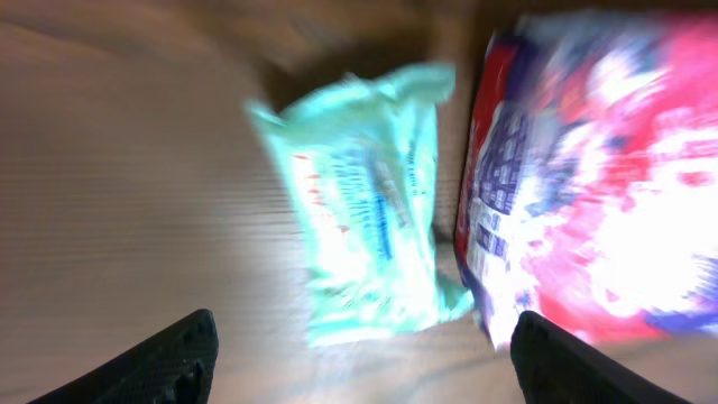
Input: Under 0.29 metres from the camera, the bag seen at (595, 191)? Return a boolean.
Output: True
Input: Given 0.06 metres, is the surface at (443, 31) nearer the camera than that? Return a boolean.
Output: False
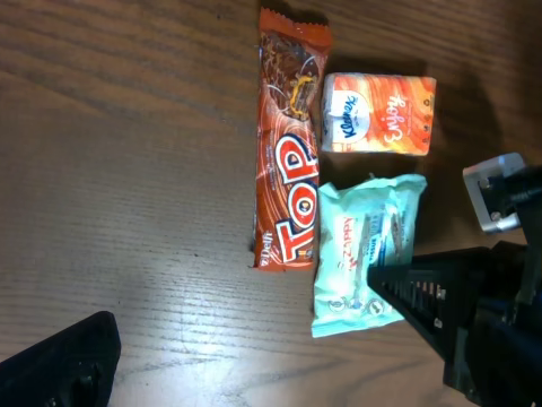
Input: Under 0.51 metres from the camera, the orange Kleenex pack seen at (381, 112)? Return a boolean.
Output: True
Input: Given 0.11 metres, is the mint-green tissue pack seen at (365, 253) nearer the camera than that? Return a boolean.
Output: False
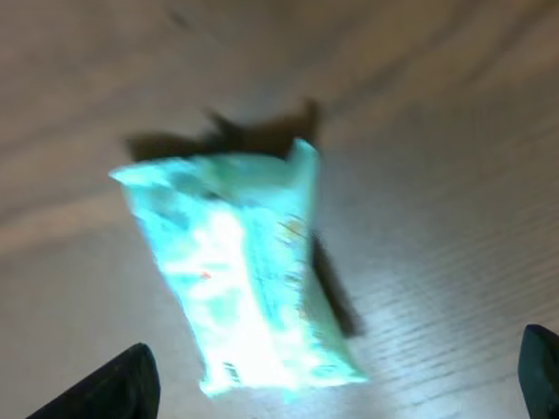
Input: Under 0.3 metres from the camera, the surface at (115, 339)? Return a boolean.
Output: True
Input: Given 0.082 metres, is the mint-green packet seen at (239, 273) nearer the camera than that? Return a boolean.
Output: False
